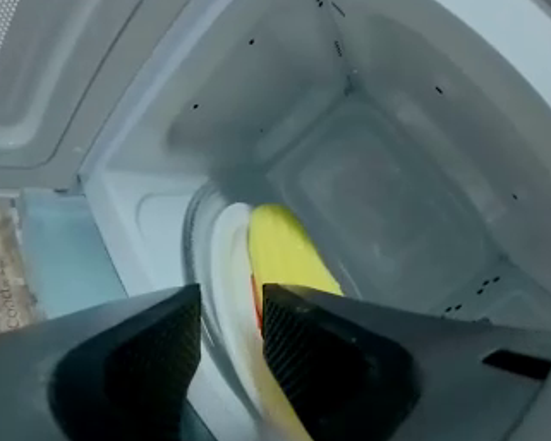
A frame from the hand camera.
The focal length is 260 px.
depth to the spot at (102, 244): 155 mm
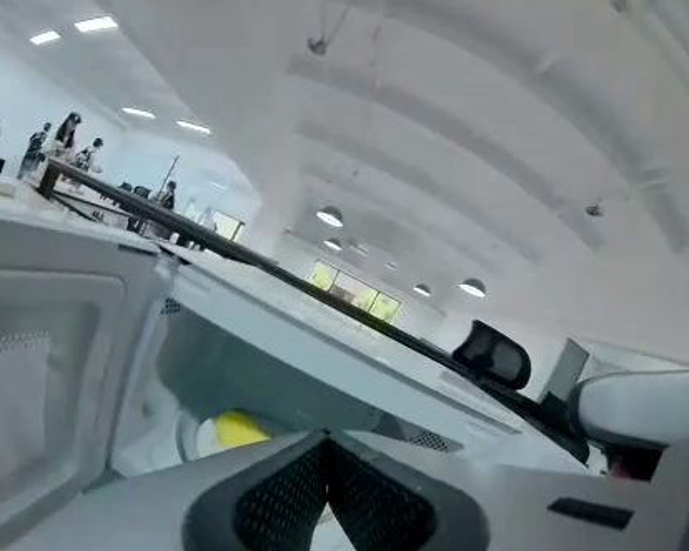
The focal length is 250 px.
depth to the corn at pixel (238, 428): 254 mm
